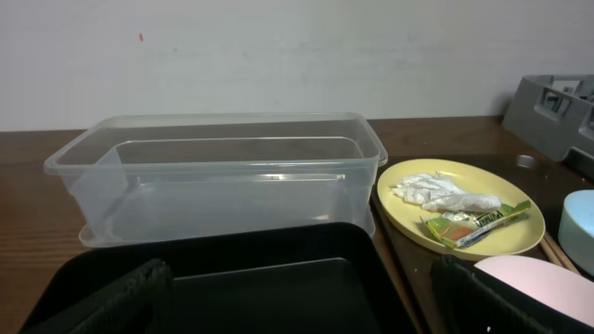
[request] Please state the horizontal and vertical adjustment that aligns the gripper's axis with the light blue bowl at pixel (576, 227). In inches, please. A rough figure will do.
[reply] In the end effector's frame, pointing the fingers straight at the light blue bowl at pixel (576, 227) calls for a shift of 11 inches right and 4 inches down.
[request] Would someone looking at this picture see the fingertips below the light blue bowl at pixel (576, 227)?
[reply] Yes.
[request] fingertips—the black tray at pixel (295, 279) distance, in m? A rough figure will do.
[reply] approx 0.21 meters
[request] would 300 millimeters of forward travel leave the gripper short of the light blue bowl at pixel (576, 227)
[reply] no
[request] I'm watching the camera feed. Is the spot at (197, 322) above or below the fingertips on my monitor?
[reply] In the photo, the spot at (197, 322) is below the fingertips.
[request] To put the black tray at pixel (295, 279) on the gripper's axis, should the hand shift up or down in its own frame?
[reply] In the tool frame, pointing straight at the black tray at pixel (295, 279) requires the gripper to move down.
